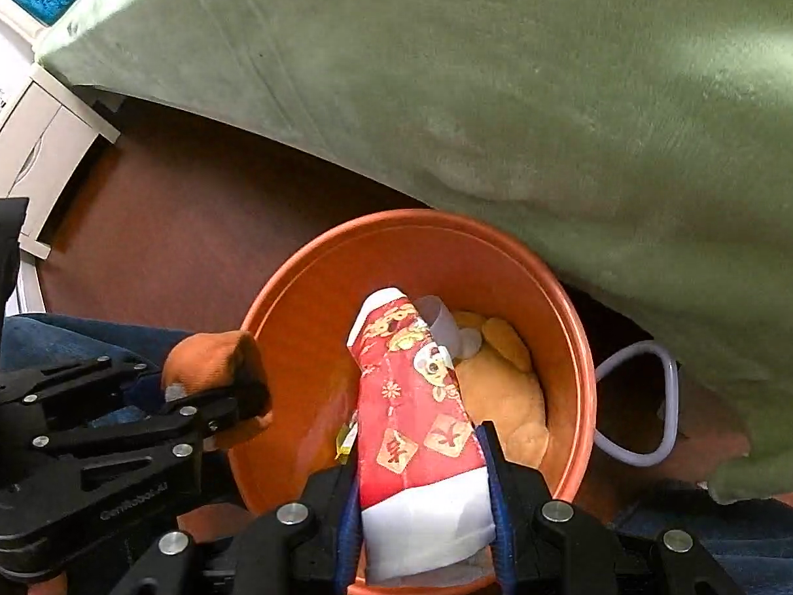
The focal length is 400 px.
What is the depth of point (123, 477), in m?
0.083
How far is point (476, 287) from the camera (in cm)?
31.0
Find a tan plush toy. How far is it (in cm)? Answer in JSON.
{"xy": [501, 389], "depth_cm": 33.8}
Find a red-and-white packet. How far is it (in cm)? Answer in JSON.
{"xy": [421, 460], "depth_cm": 9.7}
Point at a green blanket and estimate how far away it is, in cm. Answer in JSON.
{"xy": [693, 91], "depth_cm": 7.8}
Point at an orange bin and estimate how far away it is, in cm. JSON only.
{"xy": [417, 251], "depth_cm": 28.0}
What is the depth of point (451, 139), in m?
0.184
